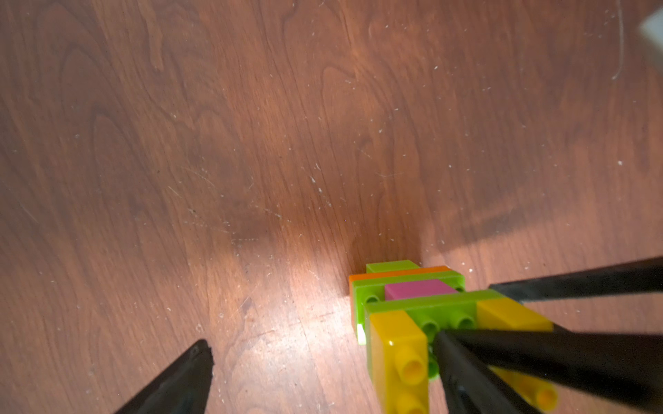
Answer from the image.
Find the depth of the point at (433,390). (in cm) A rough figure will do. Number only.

18

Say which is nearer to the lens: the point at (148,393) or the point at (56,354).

point at (148,393)

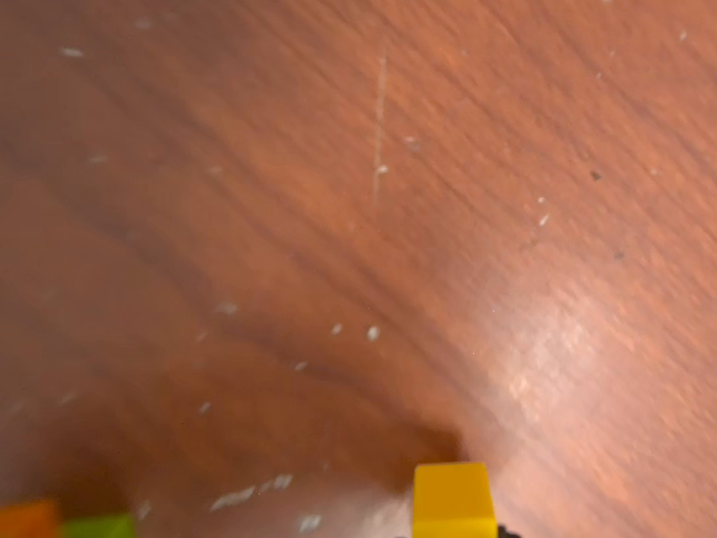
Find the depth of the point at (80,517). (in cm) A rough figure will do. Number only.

11

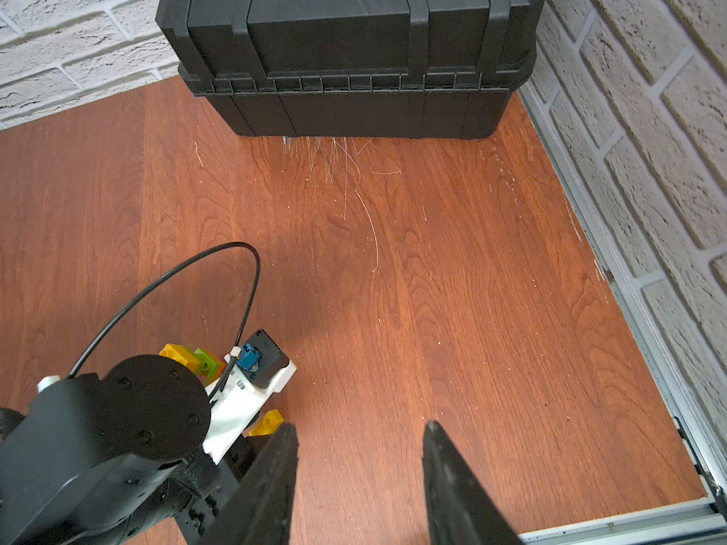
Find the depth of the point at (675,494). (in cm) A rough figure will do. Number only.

30

